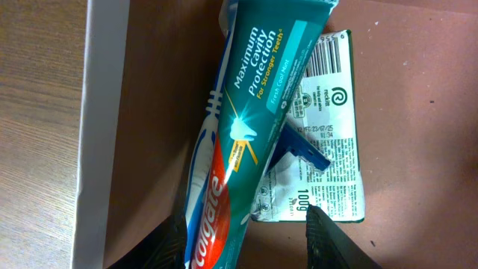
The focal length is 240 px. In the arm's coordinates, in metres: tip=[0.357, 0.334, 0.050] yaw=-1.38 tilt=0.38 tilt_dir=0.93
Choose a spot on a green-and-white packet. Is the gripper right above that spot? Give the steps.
Green-and-white packet: at (296, 186)
Spot straight below the gripper: (238, 220)
Offset right in the picture ≈ 0.021 m
Offset up in the picture ≈ 0.007 m
Picture right, in the arm's axes = (cos(yaw), sin(yaw)) = (cos(-1.38), sin(-1.38)) = (0.190, -0.982)
Picture up, in the arm's axes = (-sin(yaw), cos(yaw)) = (0.982, 0.190)
Move = offset right × picture right + offset up × picture up = 0.021 × (0.190, -0.982) + 0.007 × (0.982, 0.190) = (0.011, -0.019) m
Target = tip + move = (0.357, 0.334) + (0.011, -0.019) = (0.368, 0.315) m
Length of the move = √(0.011² + (-0.019)²) = 0.022 m
Lined up (within 0.02 m)? 0.022 ≥ 0.02, so no
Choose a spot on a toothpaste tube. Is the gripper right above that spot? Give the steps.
Toothpaste tube: at (279, 25)
Spot straight below the gripper: (238, 220)
Offset right in the picture ≈ 0.015 m
Offset up in the picture ≈ 0.071 m
Picture right, in the arm's axes = (cos(yaw), sin(yaw)) = (cos(-1.38), sin(-1.38)) = (0.190, -0.982)
Picture up, in the arm's axes = (-sin(yaw), cos(yaw)) = (0.982, 0.190)
Move = offset right × picture right + offset up × picture up = 0.015 × (0.190, -0.982) + 0.071 × (0.982, 0.190) = (0.073, -0.001) m
Target = tip + move = (0.357, 0.334) + (0.073, -0.001) = (0.430, 0.333) m
Length of the move = √(0.073² + (-0.001)²) = 0.073 m
Lined up (within 0.02 m)? 0.073 ≥ 0.02, so no
